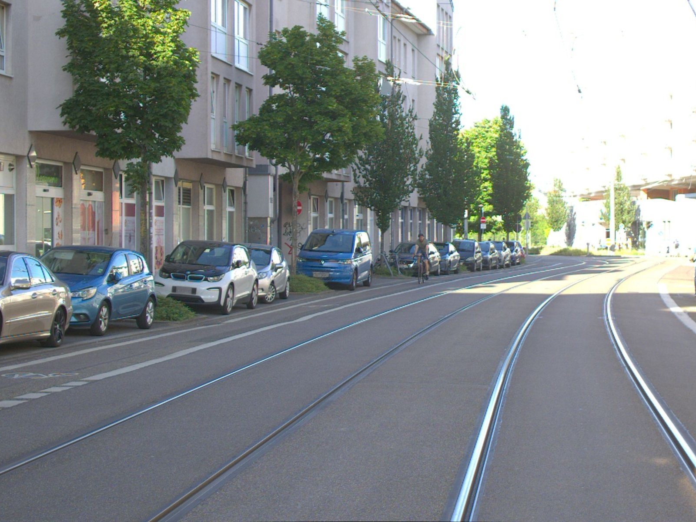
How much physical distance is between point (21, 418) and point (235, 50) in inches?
1307

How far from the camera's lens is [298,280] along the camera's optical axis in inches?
1589

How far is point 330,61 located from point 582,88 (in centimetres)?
796

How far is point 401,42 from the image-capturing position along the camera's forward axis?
6897cm

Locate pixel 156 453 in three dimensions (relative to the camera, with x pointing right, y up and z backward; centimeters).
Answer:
(-136, -137, -1066)

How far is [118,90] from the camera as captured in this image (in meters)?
30.2

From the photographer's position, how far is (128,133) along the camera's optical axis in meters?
30.5

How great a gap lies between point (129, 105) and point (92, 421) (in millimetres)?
18067

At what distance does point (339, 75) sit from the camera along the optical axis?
4558cm

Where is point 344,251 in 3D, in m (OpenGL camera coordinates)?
(-0.11, 0.30, -47.01)

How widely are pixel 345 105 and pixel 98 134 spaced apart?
11.3 meters

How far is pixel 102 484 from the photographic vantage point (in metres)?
9.40

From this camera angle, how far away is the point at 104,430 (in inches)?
466

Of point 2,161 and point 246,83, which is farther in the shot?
point 246,83

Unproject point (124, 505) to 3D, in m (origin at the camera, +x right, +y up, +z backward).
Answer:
(-1.30, -1.40, -8.65)

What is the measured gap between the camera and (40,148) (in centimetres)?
3179

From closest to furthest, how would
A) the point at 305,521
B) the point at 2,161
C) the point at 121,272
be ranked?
1. the point at 305,521
2. the point at 121,272
3. the point at 2,161

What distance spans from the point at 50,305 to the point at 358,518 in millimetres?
13856

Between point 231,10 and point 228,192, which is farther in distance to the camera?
point 228,192

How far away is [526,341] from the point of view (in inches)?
858

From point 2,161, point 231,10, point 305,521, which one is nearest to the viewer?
point 305,521

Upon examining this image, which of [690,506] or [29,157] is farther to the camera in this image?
[29,157]

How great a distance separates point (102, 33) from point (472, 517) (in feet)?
79.4
